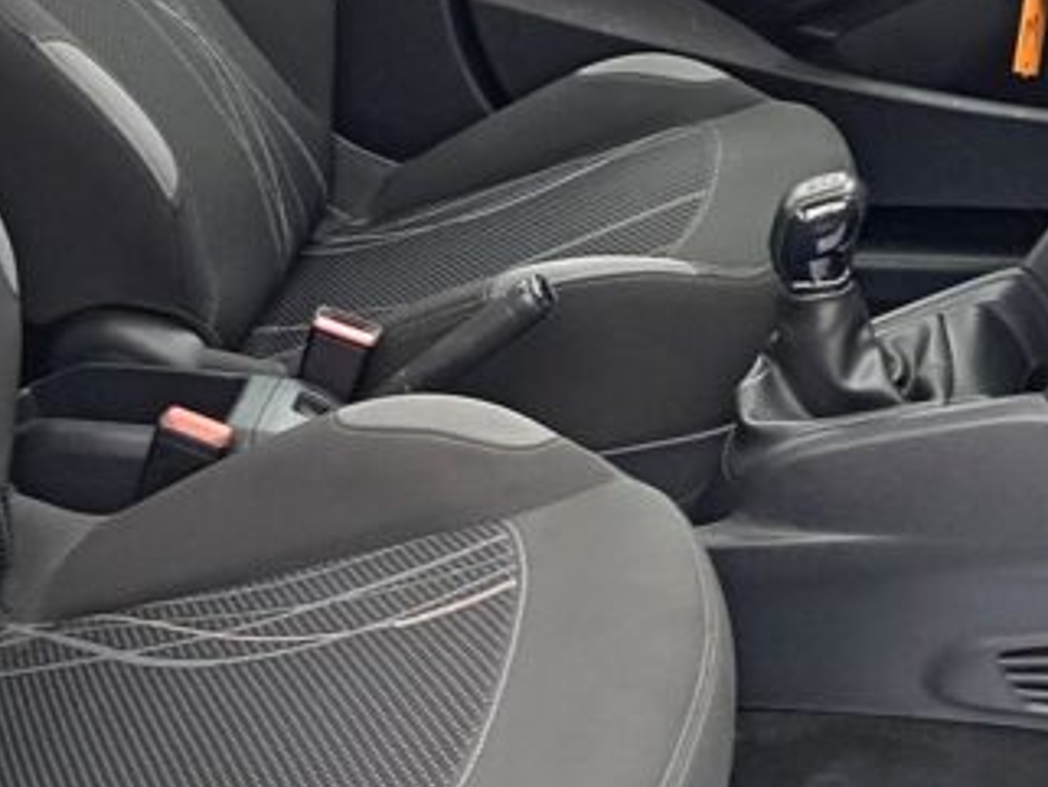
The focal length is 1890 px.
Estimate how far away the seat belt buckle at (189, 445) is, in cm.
125.8
